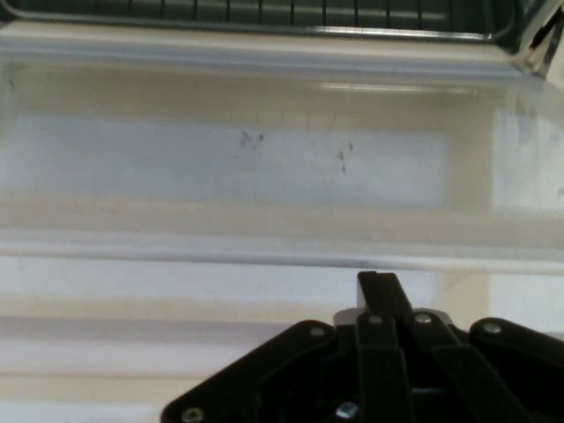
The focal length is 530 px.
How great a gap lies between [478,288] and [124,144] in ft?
0.910

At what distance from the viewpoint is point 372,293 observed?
15.8 cm

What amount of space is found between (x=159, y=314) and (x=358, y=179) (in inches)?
6.78

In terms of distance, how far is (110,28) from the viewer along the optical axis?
38.7cm

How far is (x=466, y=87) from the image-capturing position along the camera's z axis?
1.413 ft

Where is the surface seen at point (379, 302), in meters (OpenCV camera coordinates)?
(0.027, 0.026, 0.151)

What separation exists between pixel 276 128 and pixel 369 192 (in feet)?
0.287

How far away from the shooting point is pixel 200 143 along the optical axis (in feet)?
1.322

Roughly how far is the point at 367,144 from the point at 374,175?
2.7cm

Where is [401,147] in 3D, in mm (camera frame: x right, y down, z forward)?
(91, -49, 411)

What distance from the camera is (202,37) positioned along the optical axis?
390 millimetres

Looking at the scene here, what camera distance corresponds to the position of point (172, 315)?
14.11 inches

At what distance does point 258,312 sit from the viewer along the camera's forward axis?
36.3cm

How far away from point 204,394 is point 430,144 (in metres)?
0.344

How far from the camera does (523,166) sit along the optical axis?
41.2 cm

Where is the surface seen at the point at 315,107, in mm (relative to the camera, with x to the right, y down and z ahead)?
(26, -81, 420)

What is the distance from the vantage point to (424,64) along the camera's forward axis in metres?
0.397

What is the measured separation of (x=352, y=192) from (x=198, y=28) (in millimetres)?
165
